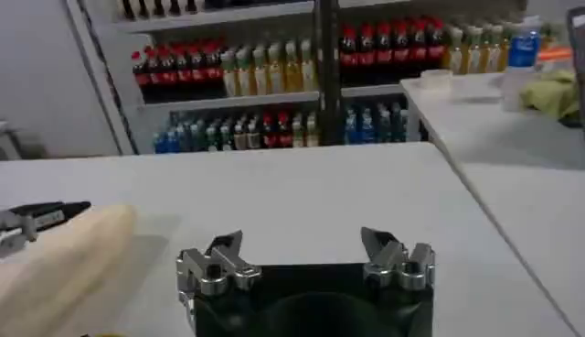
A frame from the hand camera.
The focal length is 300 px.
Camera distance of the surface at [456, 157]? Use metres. 0.575 m
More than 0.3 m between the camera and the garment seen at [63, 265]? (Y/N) Y
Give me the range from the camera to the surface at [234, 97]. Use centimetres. 139.7 cm
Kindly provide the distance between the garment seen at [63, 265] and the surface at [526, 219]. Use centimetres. 63.6 cm
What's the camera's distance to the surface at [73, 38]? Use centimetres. 193.0 cm
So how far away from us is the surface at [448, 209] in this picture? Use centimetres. 44.2 cm
